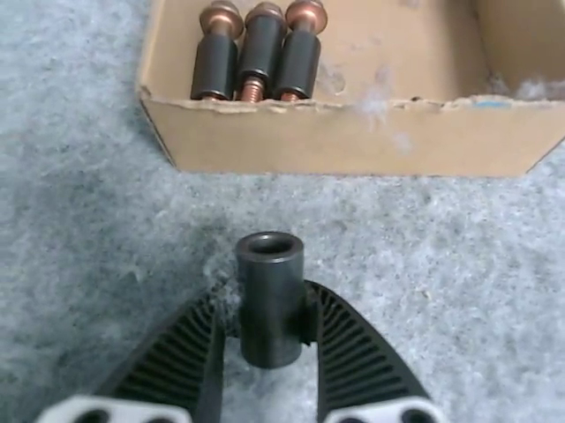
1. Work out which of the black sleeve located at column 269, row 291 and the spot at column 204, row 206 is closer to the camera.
black sleeve located at column 269, row 291
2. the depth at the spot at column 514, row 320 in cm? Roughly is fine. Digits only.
15
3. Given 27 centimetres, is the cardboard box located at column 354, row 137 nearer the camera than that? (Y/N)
Y
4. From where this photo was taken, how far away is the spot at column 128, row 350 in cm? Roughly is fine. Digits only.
14
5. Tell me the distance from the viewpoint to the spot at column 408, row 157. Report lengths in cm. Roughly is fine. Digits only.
16
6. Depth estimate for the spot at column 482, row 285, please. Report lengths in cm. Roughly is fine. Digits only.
16
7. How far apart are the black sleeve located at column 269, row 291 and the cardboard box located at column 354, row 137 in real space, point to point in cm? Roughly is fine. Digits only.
7
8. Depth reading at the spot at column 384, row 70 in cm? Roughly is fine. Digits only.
21
